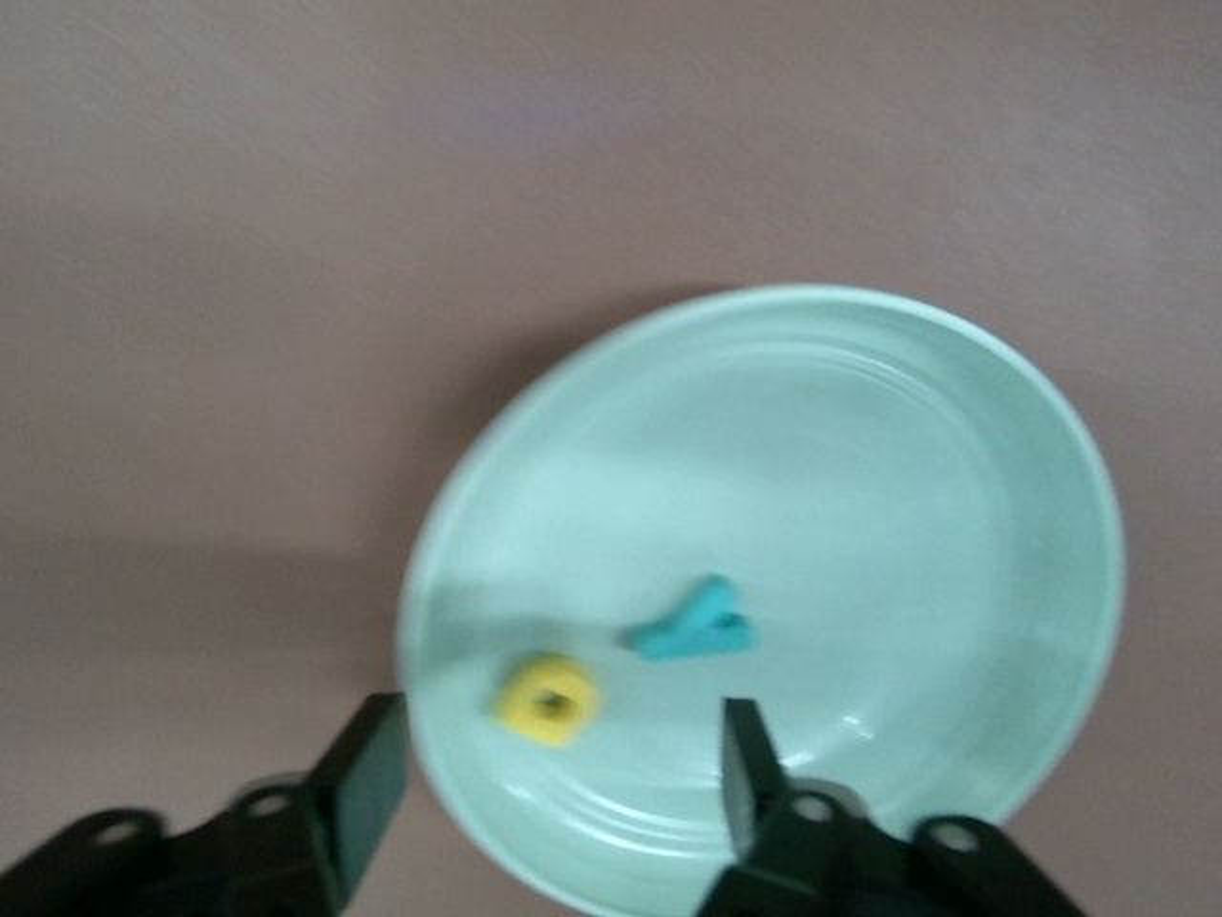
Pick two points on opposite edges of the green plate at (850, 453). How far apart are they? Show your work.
True span: about 19.3 cm
Opposite edges: (410, 692), (1108, 481)
Span in the image = sqrt((1108 - 410)^2 + (692 - 481)^2) = 729 px
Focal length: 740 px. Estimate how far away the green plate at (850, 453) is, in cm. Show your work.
Distance = focal length * true span / span in the image = 740 * 19.3 / 729 = 19.6 cm
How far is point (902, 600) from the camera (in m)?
0.23
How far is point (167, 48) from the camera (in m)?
0.16
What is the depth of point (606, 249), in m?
0.19
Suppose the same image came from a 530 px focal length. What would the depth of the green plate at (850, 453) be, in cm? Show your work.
Distance = focal length * true span / span in the image = 530 * 19.3 / 729 = 14.0 cm
